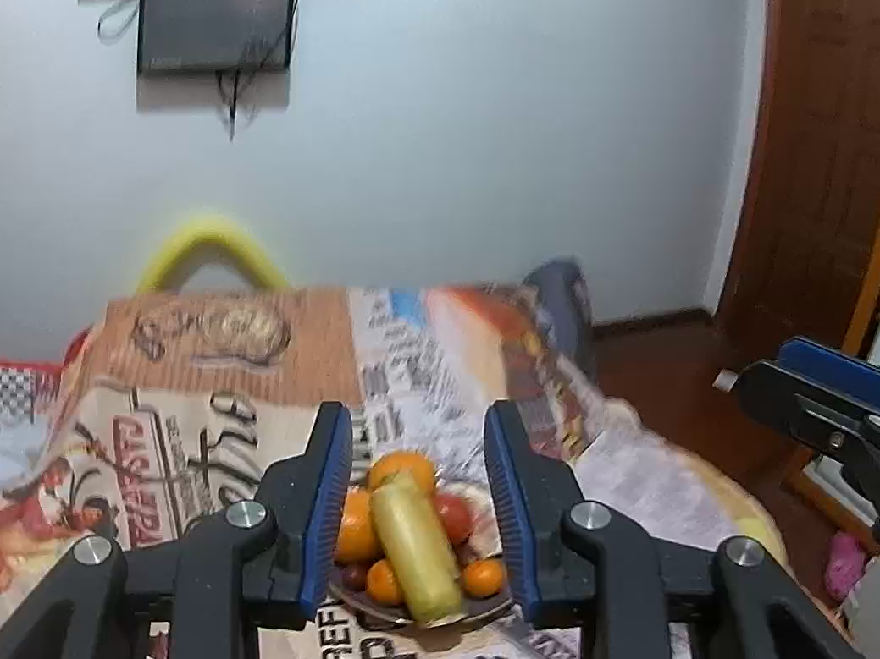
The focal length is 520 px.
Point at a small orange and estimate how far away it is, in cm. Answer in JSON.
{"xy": [417, 469], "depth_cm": 45.0}
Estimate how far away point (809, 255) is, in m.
1.678
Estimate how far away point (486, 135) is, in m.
1.540
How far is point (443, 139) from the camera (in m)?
1.497
